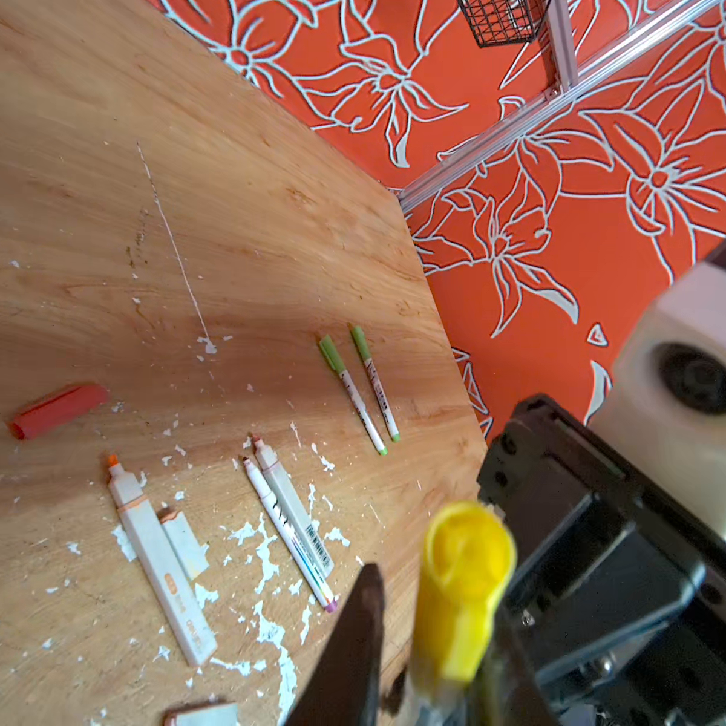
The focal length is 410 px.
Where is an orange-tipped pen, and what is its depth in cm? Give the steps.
Position in the image: (158, 553)
Opposite edges: (111, 455), (207, 659)
Size in the image = sqrt((207 - 111)**2 + (659 - 455)**2) = 225 px
Actual size ~ 12.0 cm
Depth = focal length * actual size / size in the image = 410 * 12.0 / 225 = 21.9 cm
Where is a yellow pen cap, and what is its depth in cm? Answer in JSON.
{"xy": [458, 578], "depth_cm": 5.4}
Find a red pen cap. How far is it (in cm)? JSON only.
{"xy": [59, 408], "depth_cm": 21.7}
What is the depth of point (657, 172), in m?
0.733
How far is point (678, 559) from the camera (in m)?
0.119
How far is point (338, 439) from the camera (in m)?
0.412
